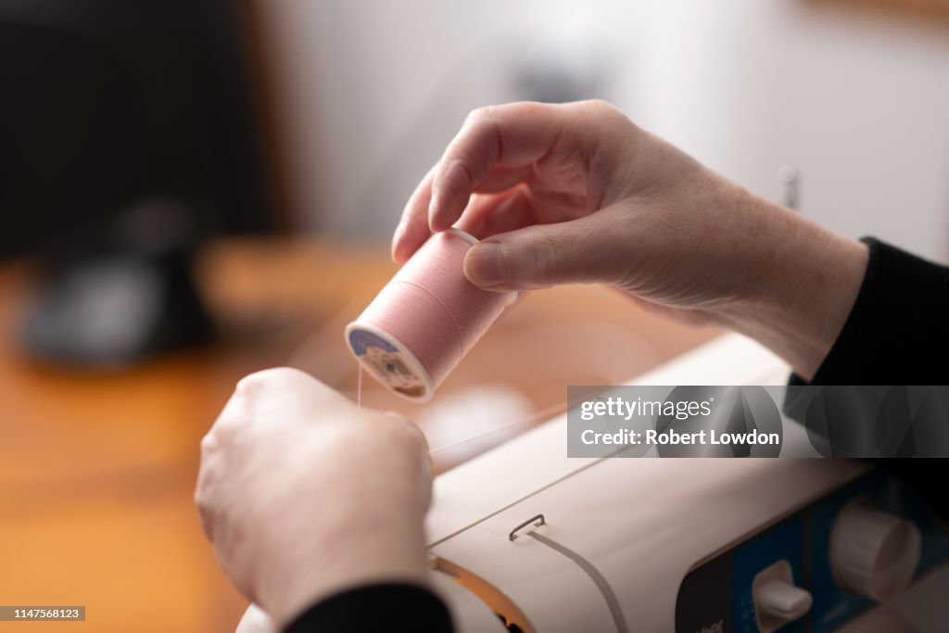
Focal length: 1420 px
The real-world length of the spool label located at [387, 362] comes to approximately 2.7cm.
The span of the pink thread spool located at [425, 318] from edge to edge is 3.0cm.
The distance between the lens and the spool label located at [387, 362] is 39.7cm.
